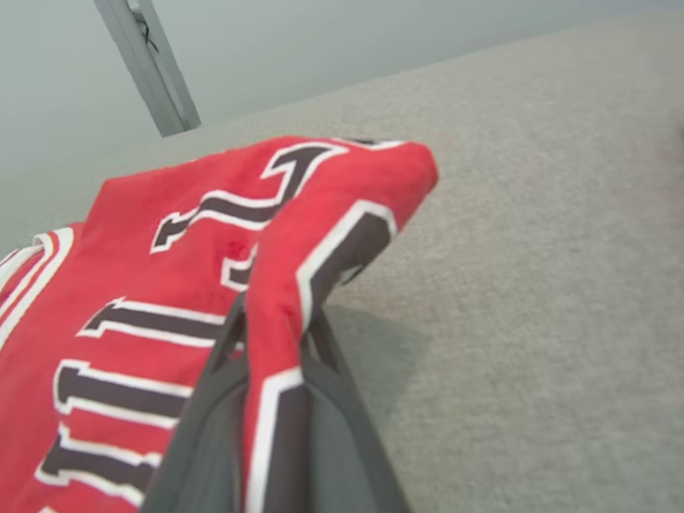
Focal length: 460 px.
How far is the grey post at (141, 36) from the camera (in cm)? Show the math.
Real size ~ 6.5 cm
Edge pixels: (118, 47), (161, 27)
Size in pixels = sqrt((161 - 118)**2 + (47 - 27)**2) = 47 px
Depth = focal length * real size / size in pixels = 460 * 6.5 / 47 = 63.6 cm
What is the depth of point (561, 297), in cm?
15.7
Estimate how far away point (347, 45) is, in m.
0.61
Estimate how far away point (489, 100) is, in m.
0.27
